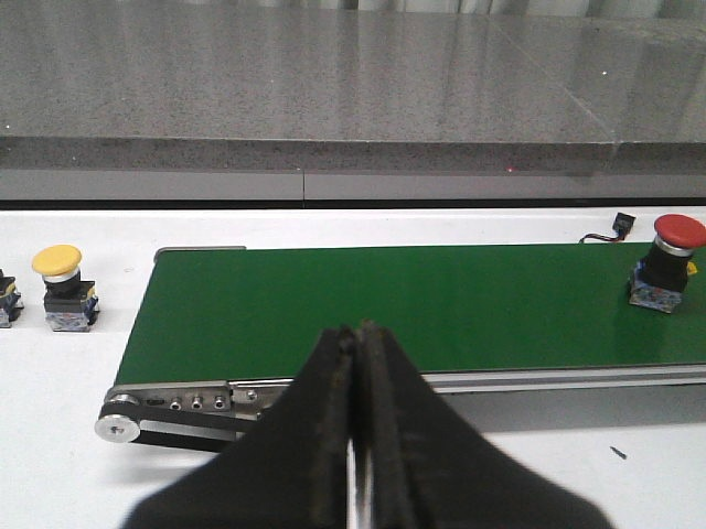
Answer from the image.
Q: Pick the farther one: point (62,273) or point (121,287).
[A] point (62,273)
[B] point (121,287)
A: B
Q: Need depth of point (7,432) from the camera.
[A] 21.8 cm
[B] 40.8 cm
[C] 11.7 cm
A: B
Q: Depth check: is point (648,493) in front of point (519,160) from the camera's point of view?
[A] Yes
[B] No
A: A
